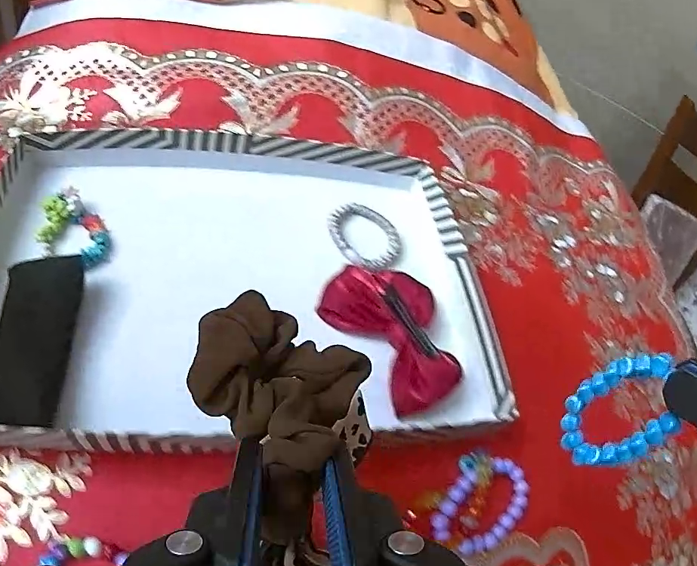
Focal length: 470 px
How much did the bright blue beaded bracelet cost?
I can't tell what the blue bracelet cost from a photo.
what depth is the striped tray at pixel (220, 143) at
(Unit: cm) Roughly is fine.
34
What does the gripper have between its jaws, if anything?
It is holding a brown fabric scrunchie.
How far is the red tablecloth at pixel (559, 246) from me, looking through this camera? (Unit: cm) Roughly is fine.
46
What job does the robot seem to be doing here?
Sorting accessories into a box, it seems.
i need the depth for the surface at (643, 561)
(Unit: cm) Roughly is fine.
28
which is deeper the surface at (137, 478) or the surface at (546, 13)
surface at (546, 13)
